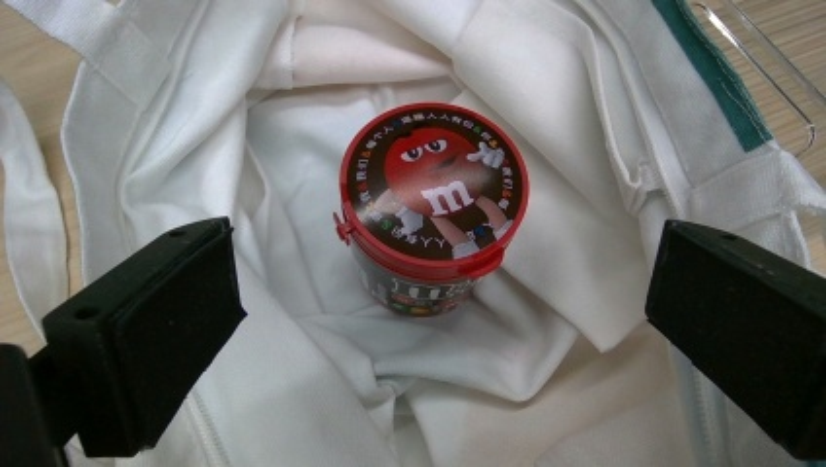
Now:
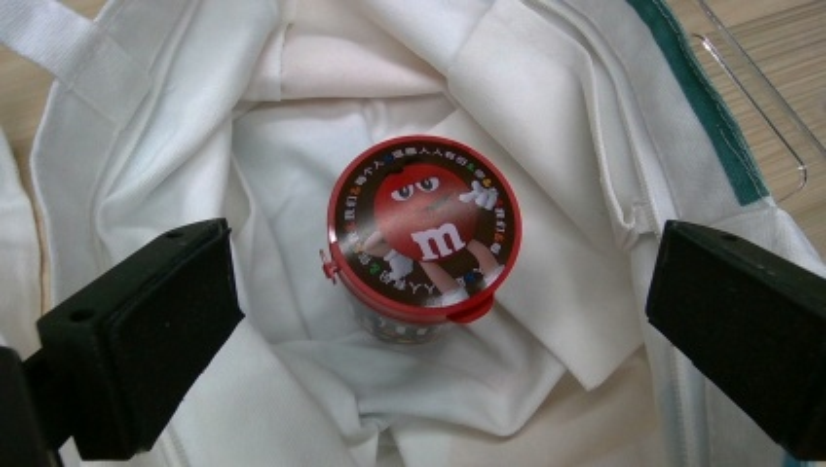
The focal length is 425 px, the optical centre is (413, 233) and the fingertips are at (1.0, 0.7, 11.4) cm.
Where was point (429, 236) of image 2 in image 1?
[438, 193]
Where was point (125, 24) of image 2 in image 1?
[146, 10]
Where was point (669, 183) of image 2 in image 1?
[673, 140]
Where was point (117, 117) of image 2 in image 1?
[139, 99]
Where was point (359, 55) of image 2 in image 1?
[366, 42]
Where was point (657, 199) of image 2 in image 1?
[662, 156]
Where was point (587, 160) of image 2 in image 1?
[592, 131]
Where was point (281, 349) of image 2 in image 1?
[301, 320]
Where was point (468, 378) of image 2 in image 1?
[482, 348]
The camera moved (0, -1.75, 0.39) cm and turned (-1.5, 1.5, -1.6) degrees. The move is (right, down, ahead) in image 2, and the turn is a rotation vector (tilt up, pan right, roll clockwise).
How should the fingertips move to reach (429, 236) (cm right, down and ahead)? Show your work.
Match in image 1: (438, 193)
Lens distortion: small
With the camera's turn undone = (438, 193) rotated by (1.5, -1.5, 1.6) degrees = (428, 182)
Shift in y = 182 - 236 = -54 px
Pixels from centre = 182 - 233 = -51 px
Depth = (focal length · move down - pixels from centre · move ahead) / shift = (425 · (-1.75) - (-51) · 0.39) / (-54) = (-743.75 - (-19.89)) / (-54) = -723.86 / (-54) = 13.4 cm
Right of the camera = (x - centre x) · depth / focal length = (429 - 413) · 13.4 / 425 = 0.5 cm
Down from the camera = (y - centre y) · depth / focal length = (236 - 233) · 13.4 / 425 = 0.1 cm
Offset = (right, down, depth) - fingertips = (0.5, 0.1, 13.4) - (1.0, 0.7, 11.4) = (-0.5, -0.6, 2.0) cm
Is that point where the fingertips would close? no
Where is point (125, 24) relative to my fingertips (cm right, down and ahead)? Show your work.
Match in image 1: (146, 10)
Lens distortion: small
With the camera's turn undone = (146, 10) rotated by (1.5, -1.5, 1.6) degrees = (133, -16)
Shift in y = -16 - 24 = -40 px
Pixels from centre = -16 - 233 = -249 px
Depth = (focal length · move down - pixels from centre · move ahead) / shift = (425 · (-1.75) - (-249) · 0.39) / (-40) = (-743.75 - (-97.11)) / (-40) = -646.64 / (-40) = 16.2 cm
Right of the camera ≈ -11.1 cm
Down from the camera ≈ -8.1 cm
Offset = (right, down, depth) - fingertips = (-11.1, -8.1, 16.2) - (1.0, 0.7, 11.4) = (-12.1, -8.8, 4.8) cm
Is that point where the fingertips would close? no
